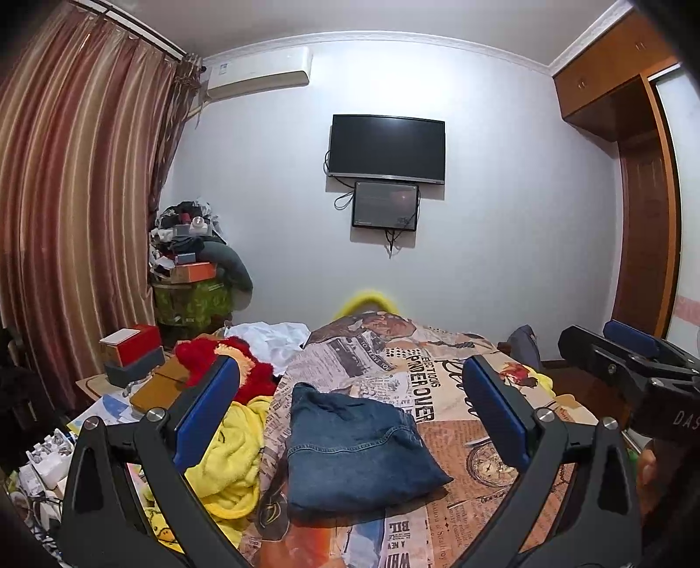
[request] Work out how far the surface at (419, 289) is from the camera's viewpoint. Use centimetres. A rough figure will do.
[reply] Around 176 centimetres.
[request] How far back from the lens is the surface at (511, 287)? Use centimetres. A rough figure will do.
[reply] Around 168 centimetres.
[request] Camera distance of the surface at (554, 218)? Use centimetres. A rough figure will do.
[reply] Around 155 centimetres.
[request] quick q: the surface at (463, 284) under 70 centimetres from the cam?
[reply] No.
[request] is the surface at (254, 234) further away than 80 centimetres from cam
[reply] Yes.
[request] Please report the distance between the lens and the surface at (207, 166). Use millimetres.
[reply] Around 1777 millimetres.
